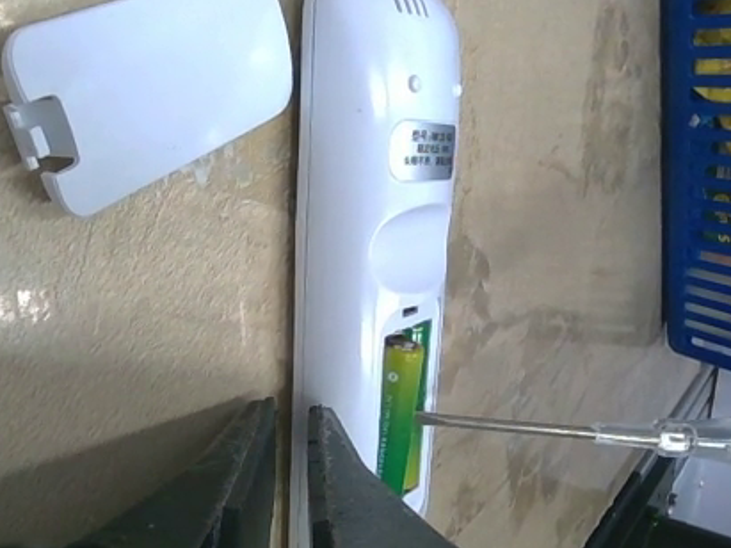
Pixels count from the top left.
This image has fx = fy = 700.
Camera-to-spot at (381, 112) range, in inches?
Close to 5.5 inches.
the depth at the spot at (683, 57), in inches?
14.2 inches from the camera.
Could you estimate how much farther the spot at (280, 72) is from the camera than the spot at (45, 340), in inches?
1.2 inches, approximately.
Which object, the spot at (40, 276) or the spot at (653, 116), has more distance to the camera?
The spot at (653, 116) is the farther one.
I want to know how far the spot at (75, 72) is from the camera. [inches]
About 3.7 inches.
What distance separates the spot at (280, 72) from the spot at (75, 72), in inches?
~1.9 inches
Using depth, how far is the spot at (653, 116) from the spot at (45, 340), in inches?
Estimated: 13.9 inches.
